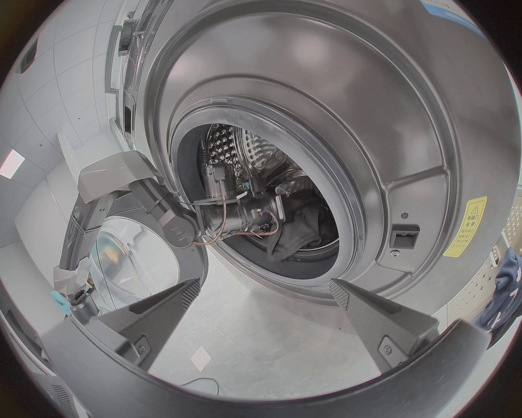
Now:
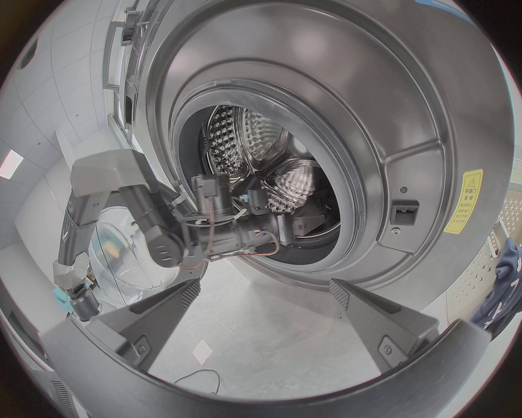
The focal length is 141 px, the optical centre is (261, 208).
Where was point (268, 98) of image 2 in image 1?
[265, 119]
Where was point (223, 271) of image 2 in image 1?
[222, 280]
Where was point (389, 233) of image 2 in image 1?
[388, 255]
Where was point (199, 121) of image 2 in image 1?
[198, 134]
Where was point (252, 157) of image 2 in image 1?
[252, 167]
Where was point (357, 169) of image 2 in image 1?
[358, 195]
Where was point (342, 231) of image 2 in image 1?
[341, 252]
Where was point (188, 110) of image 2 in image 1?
[185, 125]
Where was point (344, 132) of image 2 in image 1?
[345, 157]
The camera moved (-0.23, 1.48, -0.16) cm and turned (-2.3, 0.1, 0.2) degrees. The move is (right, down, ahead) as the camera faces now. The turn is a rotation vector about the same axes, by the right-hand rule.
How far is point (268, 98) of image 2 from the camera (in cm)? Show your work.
Same point in image 1: (265, 119)
Lens distortion: too large to triangulate
Depth by eye: about 8.4 cm
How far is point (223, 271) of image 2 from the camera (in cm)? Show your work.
Same point in image 1: (222, 280)
Lens distortion: too large to triangulate
Depth by eye: about 75.9 cm
